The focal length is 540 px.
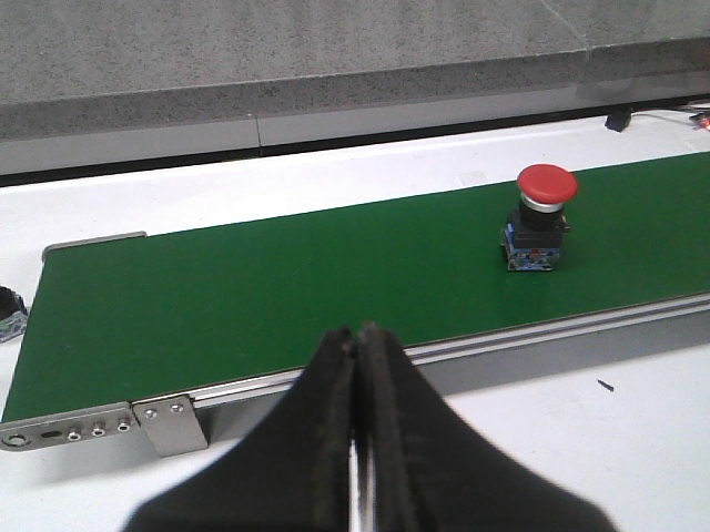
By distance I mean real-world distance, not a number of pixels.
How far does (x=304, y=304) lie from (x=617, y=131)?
0.47 m

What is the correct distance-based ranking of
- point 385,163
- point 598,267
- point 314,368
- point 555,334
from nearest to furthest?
point 314,368 < point 555,334 < point 598,267 < point 385,163

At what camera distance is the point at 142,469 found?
0.37 metres

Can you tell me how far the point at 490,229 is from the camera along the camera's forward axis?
43.2 cm

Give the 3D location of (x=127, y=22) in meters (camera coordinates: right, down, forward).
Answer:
(-0.274, -0.262, 0.657)

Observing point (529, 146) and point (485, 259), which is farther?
point (529, 146)

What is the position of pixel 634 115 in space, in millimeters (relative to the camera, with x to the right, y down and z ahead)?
(341, -154, 673)

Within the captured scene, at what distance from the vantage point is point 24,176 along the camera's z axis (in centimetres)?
59.3

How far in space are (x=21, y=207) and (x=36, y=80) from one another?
131 mm

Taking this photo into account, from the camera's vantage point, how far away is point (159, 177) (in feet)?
1.96

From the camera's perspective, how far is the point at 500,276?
39.6 centimetres

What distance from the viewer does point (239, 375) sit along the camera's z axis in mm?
341

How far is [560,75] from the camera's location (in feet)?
2.00

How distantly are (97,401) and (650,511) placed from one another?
35.0 centimetres

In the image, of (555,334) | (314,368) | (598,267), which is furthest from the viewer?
(598,267)

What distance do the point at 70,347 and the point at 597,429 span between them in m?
0.36

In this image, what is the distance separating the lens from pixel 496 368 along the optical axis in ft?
1.38

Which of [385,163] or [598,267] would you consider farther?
[385,163]

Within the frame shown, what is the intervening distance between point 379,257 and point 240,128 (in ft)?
0.89

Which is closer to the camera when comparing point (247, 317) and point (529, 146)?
point (247, 317)

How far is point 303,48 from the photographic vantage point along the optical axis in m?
0.60

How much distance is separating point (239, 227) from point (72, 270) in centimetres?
12.5

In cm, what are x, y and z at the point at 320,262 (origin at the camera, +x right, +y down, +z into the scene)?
(-2.7, 1.6, 41.1)
